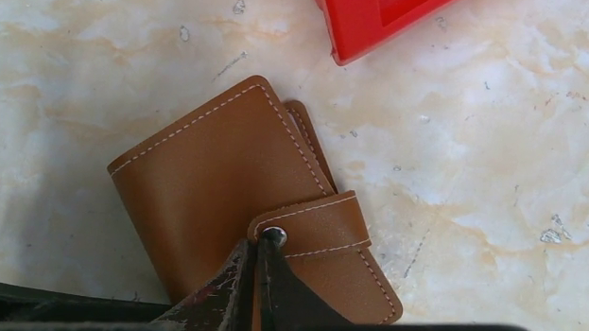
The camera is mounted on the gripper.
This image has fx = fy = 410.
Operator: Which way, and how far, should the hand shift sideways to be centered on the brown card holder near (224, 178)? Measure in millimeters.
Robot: Left by 12 mm
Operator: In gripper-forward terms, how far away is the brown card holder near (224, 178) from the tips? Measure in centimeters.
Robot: 1.9 cm
